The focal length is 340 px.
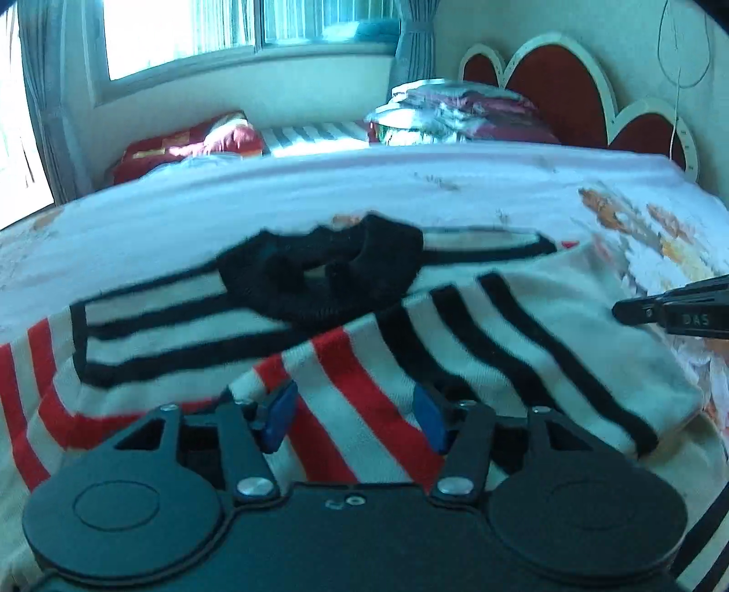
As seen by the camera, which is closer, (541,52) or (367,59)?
(541,52)

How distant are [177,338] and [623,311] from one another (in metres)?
0.310

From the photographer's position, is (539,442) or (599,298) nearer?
(539,442)

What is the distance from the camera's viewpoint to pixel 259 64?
4.325 feet

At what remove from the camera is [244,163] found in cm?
39.3

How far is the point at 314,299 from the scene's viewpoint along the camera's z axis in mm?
216

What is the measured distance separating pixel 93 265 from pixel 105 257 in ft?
0.047

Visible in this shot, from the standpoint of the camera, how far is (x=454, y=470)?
2.56 inches

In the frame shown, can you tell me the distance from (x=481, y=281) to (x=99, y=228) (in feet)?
1.257

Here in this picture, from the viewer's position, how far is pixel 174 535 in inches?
1.66

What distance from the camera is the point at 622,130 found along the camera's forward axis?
2.774ft

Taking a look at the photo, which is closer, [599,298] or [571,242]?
[599,298]

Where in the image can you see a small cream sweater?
[346,365]

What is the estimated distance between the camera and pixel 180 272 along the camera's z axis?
0.765 ft

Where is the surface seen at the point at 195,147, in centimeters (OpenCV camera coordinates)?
(-64.7, -64.8, 114.1)

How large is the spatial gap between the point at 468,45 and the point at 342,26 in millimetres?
727

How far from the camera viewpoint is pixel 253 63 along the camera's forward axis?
1306 millimetres

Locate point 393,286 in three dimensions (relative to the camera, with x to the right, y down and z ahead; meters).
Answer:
(0.025, -0.015, 0.228)

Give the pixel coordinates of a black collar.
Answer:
[319, 273]

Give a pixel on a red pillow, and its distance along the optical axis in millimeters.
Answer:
[190,146], 1152 millimeters
